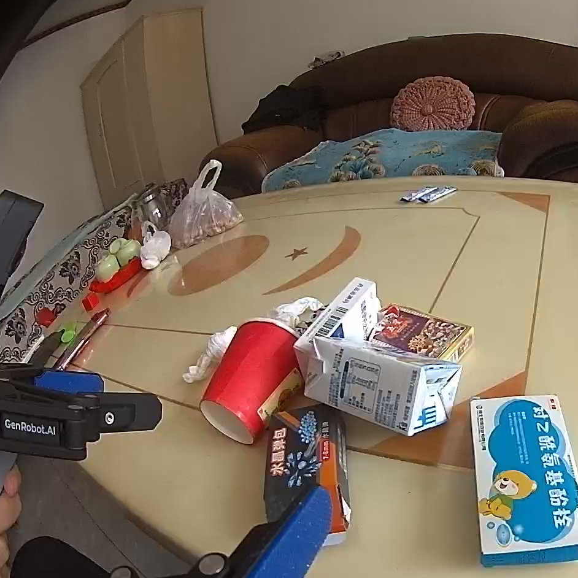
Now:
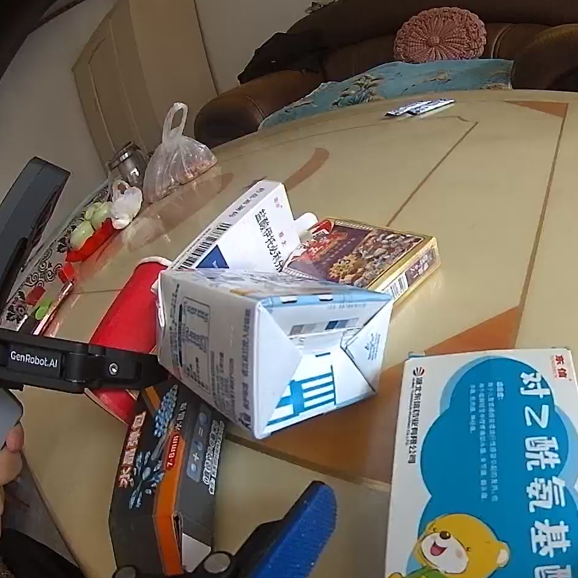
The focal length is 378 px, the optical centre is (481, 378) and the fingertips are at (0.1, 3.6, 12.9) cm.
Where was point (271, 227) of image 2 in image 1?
[366, 312]
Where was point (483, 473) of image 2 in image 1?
[520, 452]
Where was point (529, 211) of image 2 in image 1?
[526, 305]
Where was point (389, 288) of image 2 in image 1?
[450, 359]
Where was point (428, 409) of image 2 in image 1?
[488, 425]
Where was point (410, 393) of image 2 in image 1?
[477, 417]
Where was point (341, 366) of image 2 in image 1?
[438, 403]
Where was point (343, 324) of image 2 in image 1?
[441, 380]
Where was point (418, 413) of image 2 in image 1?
[483, 427]
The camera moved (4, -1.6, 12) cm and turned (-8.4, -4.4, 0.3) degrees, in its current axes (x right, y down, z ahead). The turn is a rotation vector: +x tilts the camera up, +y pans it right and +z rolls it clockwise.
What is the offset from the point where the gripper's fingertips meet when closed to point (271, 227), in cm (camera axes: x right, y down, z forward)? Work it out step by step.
Same point in image 1: (366, 312)
Lens distortion: too large to triangulate
Depth ≈ 16.4 cm
Right of the camera ≈ -11.0 cm
Down from the camera ≈ -7.9 cm
From the fingertips = (right, down, depth) − fingertips = (-11.0, -7.9, 16.4) − (0.1, 3.6, 12.9) = (-11.1, -11.5, 3.5) cm
Between the fingers? no
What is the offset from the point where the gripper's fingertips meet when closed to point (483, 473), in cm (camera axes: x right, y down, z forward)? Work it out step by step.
Same point in image 1: (520, 452)
Lens distortion: small
Corrected for the turn = (520, 452) rotated by (8.4, 4.4, -0.3) degrees = (549, 396)
Parallax in y = 396 − 473 = -77 px
Pixels from centre = 396 − 378 = 18 px
Depth = (focal length × move down − pixels from centre × move ahead) / parallax = (378 × (-1.6) − 18 × 12) / (-77) = (-604.8 − 216) / (-77) = -820.8 / (-77) = 10.7 cm
Right of the camera = (x − centre x) × depth / focal length = (483 − 481) × 10.7 / 378 = 0.1 cm
Down from the camera = (y − centre y) × depth / focal length = (473 − 378) × 10.7 / 378 = 2.7 cm
From the fingertips = (right, down, depth) − fingertips = (0.1, 2.7, 10.7) − (0.1, 3.6, 12.9) = (0.0, -0.9, -2.2) cm
Between the fingers? maybe
